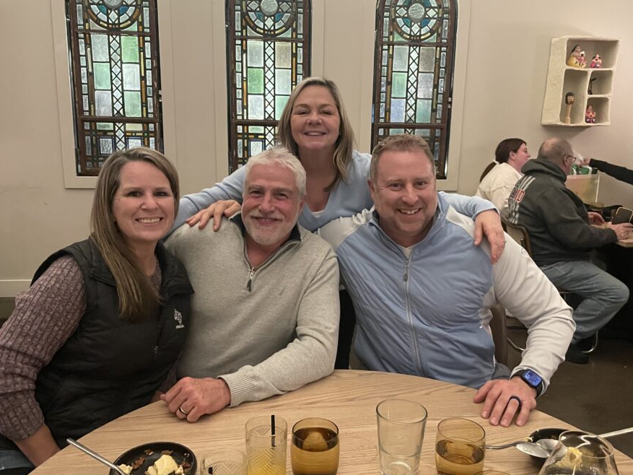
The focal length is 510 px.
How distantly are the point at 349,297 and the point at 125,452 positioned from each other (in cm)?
105

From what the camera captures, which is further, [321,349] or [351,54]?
[351,54]

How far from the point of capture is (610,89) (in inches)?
187

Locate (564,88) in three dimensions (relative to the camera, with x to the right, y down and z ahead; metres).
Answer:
(2.33, -1.40, 4.81)

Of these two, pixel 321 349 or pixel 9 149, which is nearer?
pixel 321 349

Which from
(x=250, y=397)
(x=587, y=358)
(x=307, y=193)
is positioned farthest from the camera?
(x=587, y=358)

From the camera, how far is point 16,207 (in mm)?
4526

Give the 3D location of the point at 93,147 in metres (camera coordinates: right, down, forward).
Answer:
(-1.98, -0.80, 4.57)

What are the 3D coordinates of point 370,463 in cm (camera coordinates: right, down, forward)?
(11, 45, 103)

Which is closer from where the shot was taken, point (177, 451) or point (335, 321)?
point (177, 451)

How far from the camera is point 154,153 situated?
1564 millimetres

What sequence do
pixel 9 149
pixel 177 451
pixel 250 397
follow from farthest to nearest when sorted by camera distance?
pixel 9 149
pixel 250 397
pixel 177 451

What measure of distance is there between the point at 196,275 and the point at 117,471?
2.41 ft

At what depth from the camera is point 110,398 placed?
1420mm

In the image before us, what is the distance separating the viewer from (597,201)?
16.6 ft

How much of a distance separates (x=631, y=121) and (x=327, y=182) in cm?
414

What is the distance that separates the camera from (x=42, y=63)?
4.32m

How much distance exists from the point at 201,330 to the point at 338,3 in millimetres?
3742

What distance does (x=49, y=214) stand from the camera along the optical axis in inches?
180

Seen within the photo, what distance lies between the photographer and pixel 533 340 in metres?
1.56

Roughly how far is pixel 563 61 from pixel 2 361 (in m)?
4.82

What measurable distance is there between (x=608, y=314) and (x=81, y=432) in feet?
10.7

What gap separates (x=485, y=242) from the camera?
1.67 m
